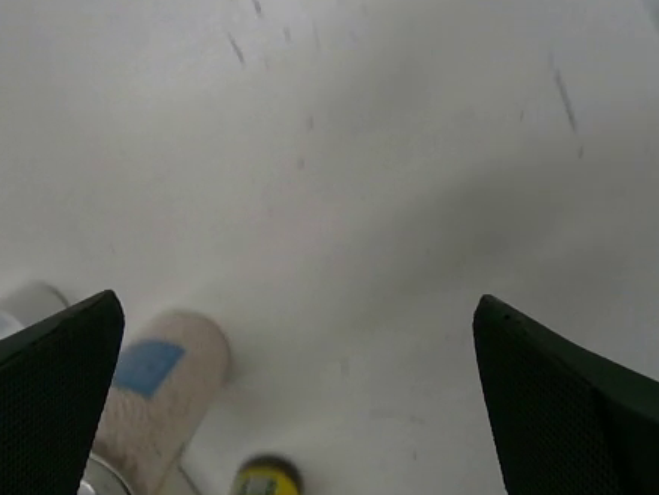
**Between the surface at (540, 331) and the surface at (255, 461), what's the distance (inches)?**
12.3 in

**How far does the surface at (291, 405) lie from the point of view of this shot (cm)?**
37.3 cm

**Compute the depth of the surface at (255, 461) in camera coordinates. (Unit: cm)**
38.9 cm

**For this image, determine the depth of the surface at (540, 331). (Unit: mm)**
118 mm

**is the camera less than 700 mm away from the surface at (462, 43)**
yes

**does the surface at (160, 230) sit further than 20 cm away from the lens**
yes

